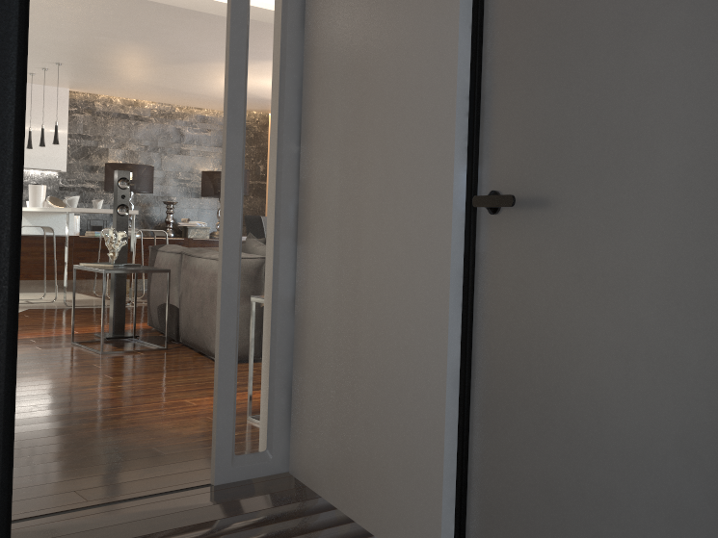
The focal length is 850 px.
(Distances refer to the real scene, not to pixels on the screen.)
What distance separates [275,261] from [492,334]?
4.04 feet

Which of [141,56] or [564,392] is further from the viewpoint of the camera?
[141,56]

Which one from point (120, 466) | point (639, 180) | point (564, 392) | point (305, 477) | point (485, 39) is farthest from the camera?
point (120, 466)

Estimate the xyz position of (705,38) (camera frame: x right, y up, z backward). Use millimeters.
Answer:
(616, 412, -1431)

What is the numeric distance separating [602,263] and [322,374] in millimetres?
1389

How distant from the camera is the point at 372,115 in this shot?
8.36 ft

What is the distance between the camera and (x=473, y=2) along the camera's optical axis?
210 cm

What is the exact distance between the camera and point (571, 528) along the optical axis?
1773mm

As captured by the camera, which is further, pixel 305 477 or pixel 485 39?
pixel 305 477

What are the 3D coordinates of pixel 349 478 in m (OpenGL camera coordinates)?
(-0.03, -0.65, -2.67)

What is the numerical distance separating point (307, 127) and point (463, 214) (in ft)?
3.48

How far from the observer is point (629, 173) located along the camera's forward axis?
5.28 ft

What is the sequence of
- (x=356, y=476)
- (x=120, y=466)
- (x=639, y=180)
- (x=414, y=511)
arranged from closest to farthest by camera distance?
(x=639, y=180), (x=414, y=511), (x=356, y=476), (x=120, y=466)

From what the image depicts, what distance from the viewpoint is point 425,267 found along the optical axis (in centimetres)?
224

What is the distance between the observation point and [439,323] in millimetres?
2172

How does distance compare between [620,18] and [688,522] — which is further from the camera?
[620,18]

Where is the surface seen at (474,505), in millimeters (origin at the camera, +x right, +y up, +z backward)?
(288, -589, -2114)

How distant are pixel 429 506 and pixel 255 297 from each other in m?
1.13

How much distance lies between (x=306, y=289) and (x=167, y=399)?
1.72m

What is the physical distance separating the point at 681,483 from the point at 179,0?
231 inches

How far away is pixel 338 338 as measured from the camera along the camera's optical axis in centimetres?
276

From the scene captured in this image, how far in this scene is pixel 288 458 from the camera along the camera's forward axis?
124 inches

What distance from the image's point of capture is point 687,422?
147 centimetres
